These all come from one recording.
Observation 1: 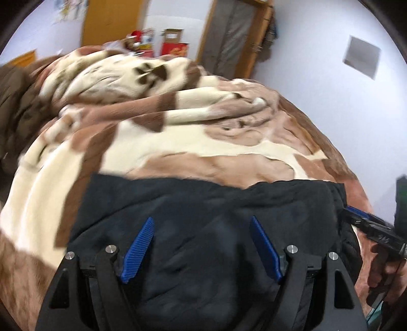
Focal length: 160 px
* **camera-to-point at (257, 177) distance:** 35 centimetres
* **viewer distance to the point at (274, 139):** 51 centimetres
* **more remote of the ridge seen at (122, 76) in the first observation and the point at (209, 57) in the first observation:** The point at (209, 57) in the first observation
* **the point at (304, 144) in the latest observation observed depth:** 53 centimetres
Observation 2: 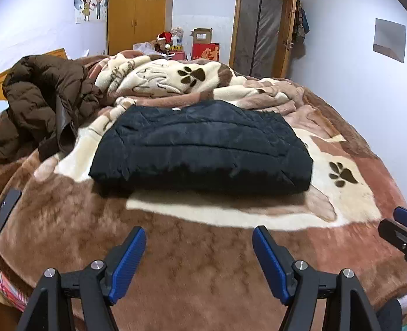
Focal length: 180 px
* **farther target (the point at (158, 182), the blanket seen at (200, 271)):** The point at (158, 182)
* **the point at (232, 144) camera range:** 35 centimetres
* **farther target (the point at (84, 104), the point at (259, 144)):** The point at (84, 104)
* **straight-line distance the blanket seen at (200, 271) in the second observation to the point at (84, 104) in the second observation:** 64 centimetres
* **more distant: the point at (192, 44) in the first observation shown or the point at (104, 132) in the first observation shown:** The point at (192, 44) in the first observation shown
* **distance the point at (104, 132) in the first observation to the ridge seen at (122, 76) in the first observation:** 22 centimetres
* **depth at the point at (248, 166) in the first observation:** 37 centimetres
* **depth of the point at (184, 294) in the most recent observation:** 21 centimetres
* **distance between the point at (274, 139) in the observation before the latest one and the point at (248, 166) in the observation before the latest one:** 23 centimetres
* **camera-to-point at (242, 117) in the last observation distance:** 42 centimetres
